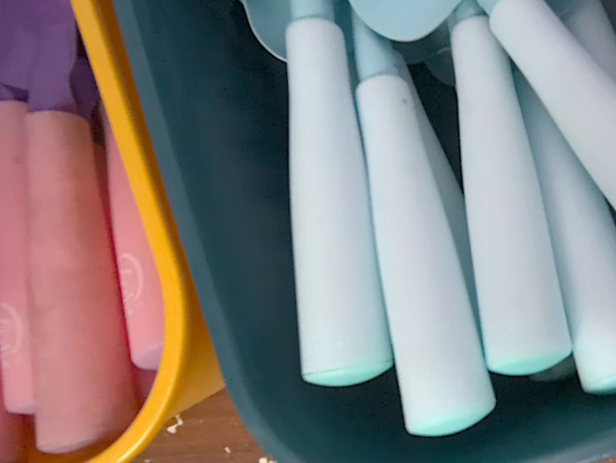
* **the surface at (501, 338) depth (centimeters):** 15
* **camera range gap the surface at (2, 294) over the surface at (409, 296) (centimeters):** 8
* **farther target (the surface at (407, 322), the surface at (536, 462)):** surface at (407, 322)
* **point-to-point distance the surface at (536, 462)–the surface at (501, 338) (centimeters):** 3
